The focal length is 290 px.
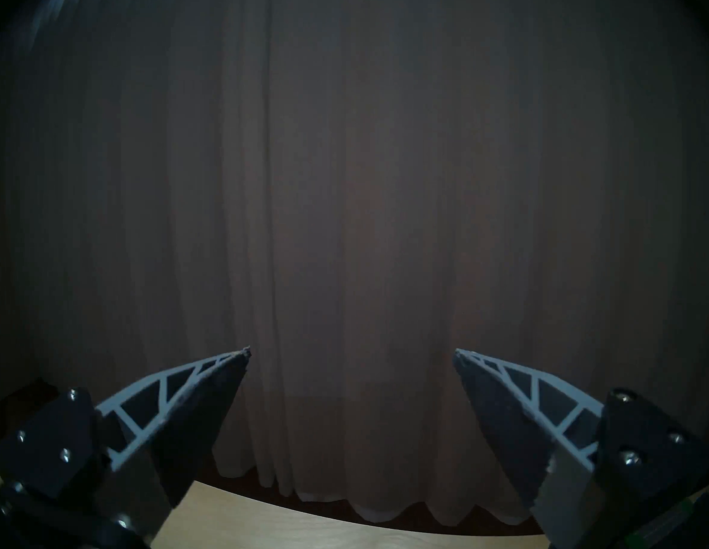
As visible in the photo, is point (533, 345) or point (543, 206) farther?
point (533, 345)

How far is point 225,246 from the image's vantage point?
2.546ft

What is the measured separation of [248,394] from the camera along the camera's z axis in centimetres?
89.8

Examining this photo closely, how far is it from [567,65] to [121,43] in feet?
4.062

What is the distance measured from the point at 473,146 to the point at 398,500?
1.073 m

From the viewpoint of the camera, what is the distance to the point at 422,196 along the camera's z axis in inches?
25.00

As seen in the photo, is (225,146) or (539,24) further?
(225,146)

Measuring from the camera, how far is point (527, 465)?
0.064 metres

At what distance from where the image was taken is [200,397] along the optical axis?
0.252 ft

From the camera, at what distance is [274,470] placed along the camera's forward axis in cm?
97.9

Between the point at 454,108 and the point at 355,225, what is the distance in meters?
0.327

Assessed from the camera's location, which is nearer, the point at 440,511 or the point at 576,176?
the point at 576,176

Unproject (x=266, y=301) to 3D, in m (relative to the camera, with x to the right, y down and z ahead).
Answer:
(-0.241, 0.073, 0.790)

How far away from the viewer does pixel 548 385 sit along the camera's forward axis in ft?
0.242

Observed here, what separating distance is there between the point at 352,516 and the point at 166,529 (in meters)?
0.929

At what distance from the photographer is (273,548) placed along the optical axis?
0.220m

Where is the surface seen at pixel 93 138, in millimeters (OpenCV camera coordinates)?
(-866, -451, 795)

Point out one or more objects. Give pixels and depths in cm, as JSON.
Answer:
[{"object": "brown pleated curtain", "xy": [351, 185], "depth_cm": 66.2}]
